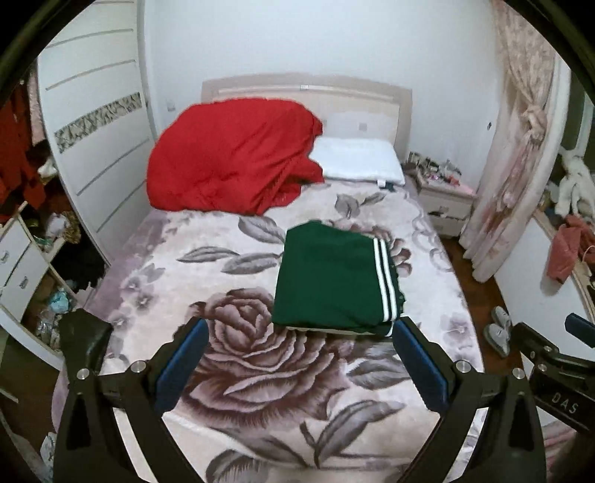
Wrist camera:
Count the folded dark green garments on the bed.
There is one folded dark green garment on the bed.
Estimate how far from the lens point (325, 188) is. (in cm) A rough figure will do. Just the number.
105
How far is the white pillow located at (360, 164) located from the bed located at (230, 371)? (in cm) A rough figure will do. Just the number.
112
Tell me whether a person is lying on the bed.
No, nobody is lying there.
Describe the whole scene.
A bedroom is seen from above the foot of a bed covered with a large floral blanket, with a bunched red quilt, a white pillow and a folded green garment on it. An open wardrobe with a white sliding door stands on the left, and a nightstand, a curtain and a window ledge are on the right. Black gripper jaws with blue pads reach in from the bottom of the view.
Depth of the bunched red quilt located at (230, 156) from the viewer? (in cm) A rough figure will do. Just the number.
91
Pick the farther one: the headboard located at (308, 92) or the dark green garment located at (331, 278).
headboard
